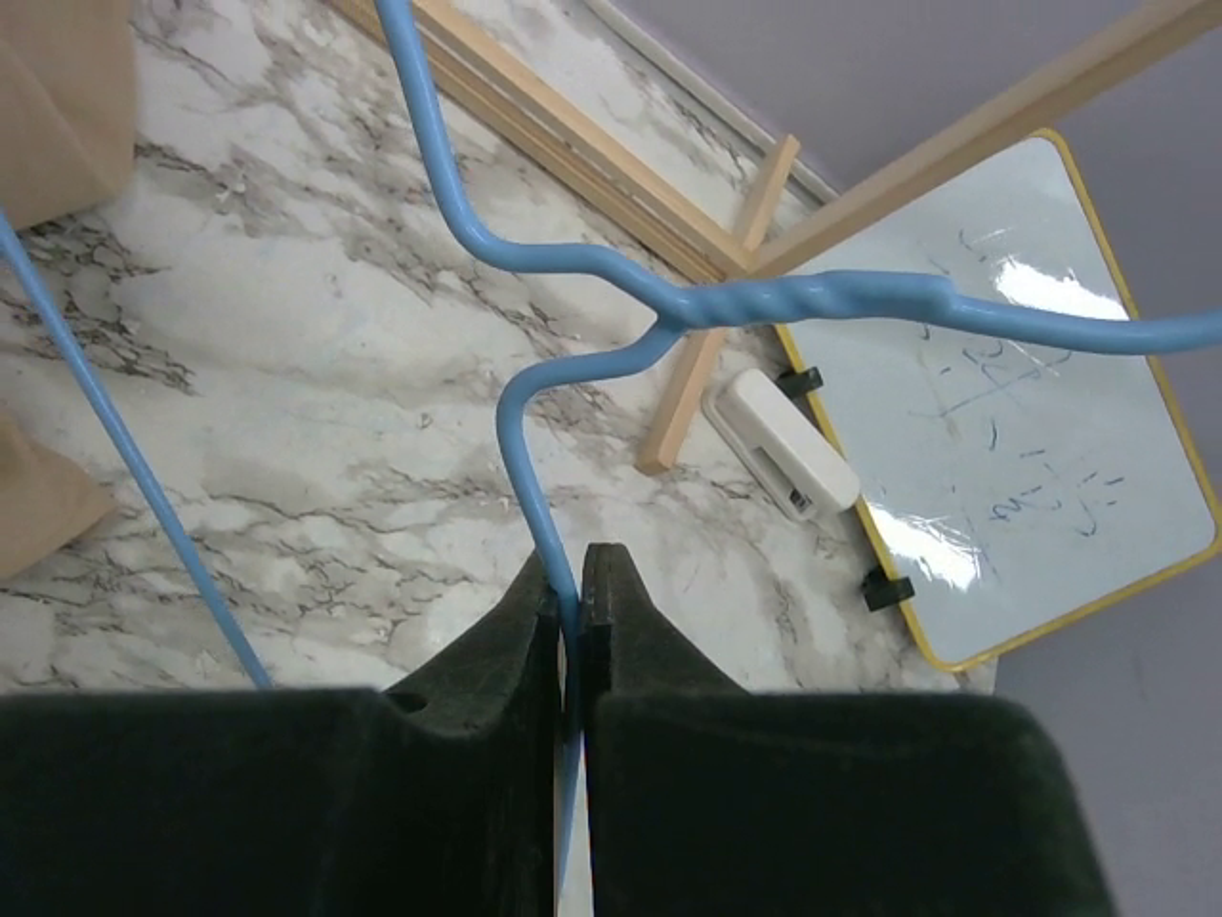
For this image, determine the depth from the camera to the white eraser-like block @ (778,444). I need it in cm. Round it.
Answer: Around 44 centimetres.
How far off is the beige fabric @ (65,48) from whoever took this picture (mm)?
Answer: The camera is 310 millimetres from the beige fabric @ (65,48).
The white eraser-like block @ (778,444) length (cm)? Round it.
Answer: Probably 10 centimetres.
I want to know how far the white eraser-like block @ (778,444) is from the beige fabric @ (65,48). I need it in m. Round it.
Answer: Estimated: 0.39 metres.
